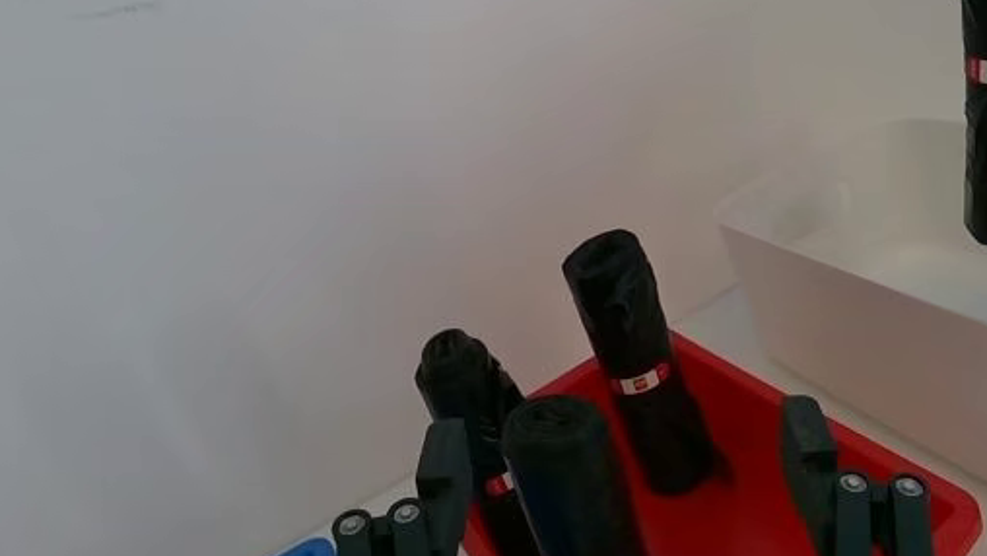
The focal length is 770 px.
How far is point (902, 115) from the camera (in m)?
0.73
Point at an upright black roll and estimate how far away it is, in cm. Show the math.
Pixel: (564, 496)
Opposite edges: (524, 513), (626, 481)
Span in pixels = sqrt((626 - 524)**2 + (513 - 481)**2) = 107 px
Real span ~ 3.9 cm
Depth = focal length * real span / span in pixels = 770 * 3.9 / 107 = 28.1 cm
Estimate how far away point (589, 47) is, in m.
0.55
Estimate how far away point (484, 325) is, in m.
0.54
